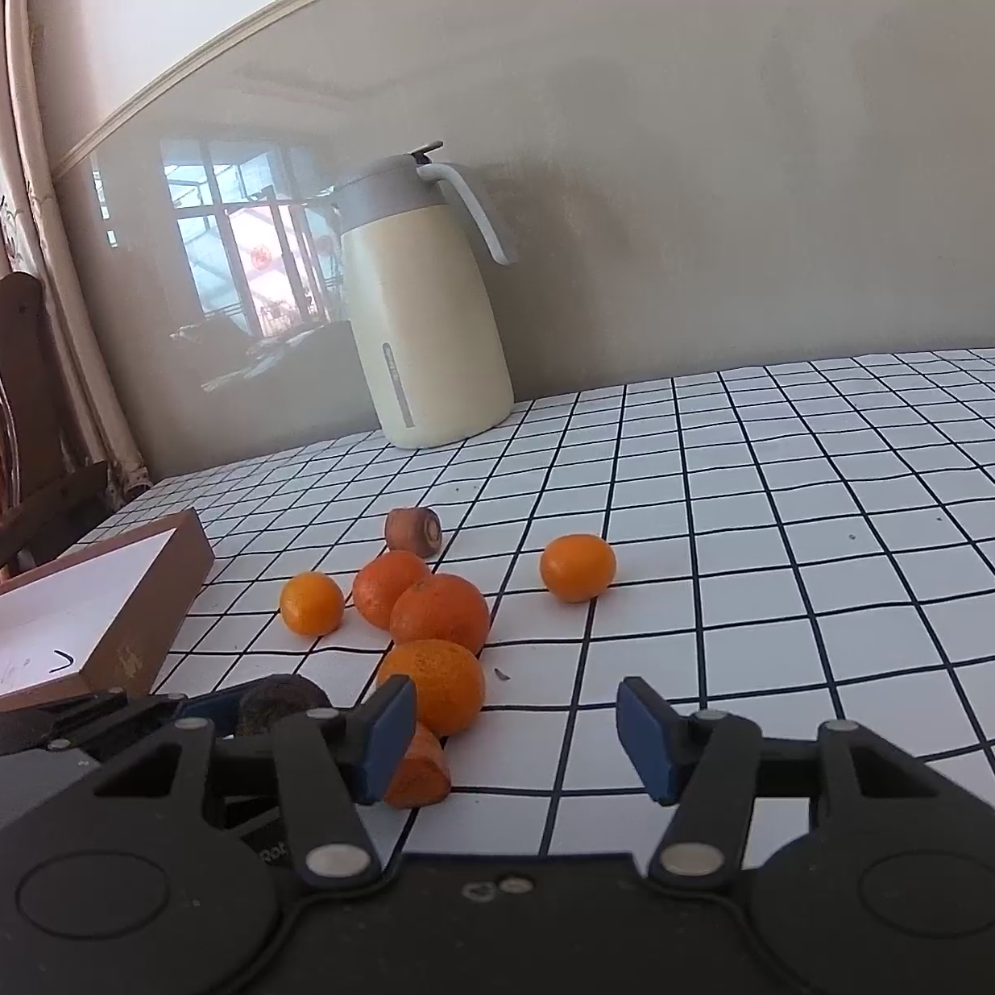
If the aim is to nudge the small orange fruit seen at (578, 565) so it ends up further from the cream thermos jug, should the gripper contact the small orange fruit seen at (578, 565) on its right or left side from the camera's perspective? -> left
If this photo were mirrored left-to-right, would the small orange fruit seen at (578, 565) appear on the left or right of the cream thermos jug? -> left
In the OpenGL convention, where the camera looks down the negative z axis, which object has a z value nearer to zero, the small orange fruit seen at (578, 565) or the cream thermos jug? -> the small orange fruit
